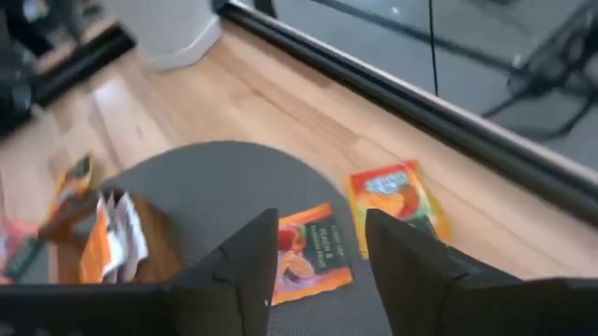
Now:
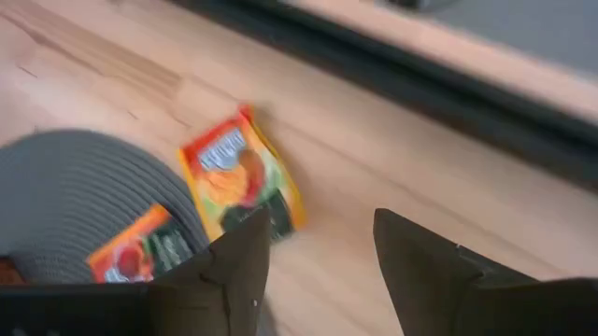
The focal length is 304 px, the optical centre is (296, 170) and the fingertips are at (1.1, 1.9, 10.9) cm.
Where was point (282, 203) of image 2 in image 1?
[428, 224]
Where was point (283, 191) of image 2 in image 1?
[430, 217]
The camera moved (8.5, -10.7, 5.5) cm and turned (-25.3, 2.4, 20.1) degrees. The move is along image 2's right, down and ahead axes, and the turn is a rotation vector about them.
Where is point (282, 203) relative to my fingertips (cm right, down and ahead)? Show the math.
In image 1: (428, 224)
Lens distortion: small
With the camera's turn undone = (428, 224) rotated by (25.3, -2.4, -20.1) degrees = (406, 41)
Disparity in y = 41 − 203 = -162 px
Pixels from centre = 41 − 170 = -129 px
Depth = (focal length × move down − pixels from centre × move ahead) ÷ disparity = (304 × (-10.7) − (-129) × 5.5) ÷ (-162) = (-3252.8 − (-709.5)) ÷ (-162) = -2543.3 ÷ (-162) = 15.7 cm
Right of the camera = (x − centre x) × depth ÷ focal length = (282 − 296) × 15.7 ÷ 304 = -0.7 cm
Down from the camera = (y − centre y) × depth ÷ focal length = (203 − 170) × 15.7 ÷ 304 = 1.7 cm
From the fingertips = (right, down, depth) − fingertips = (-0.7, 1.7, 15.7) − (1.1, 1.9, 10.9) = (-1.8, -0.2, 4.8) cm
Between the fingers? no
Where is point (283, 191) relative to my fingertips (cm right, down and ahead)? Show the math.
In image 1: (430, 217)
Lens distortion: small
With the camera's turn undone = (430, 217) rotated by (25.3, -2.4, -20.1) degrees = (407, 33)
Disparity in y = 33 − 191 = -158 px
Pixels from centre = 33 − 170 = -137 px
Depth = (focal length × move down − pixels from centre × move ahead) ÷ disparity = (304 × (-10.7) − (-137) × 5.5) ÷ (-158) = (-3252.8 − (-753.5)) ÷ (-158) = -2499.3 ÷ (-158) = 15.8 cm
Right of the camera = (x − centre x) × depth ÷ focal length = (283 − 296) × 15.8 ÷ 304 = -0.7 cm
Down from the camera = (y − centre y) × depth ÷ focal length = (191 − 170) × 15.8 ÷ 304 = 1.1 cm
From the fingertips = (right, down, depth) − fingertips = (-0.7, 1.1, 15.8) − (1.1, 1.9, 10.9) = (-1.8, -0.8, 4.9) cm
Between the fingers? no
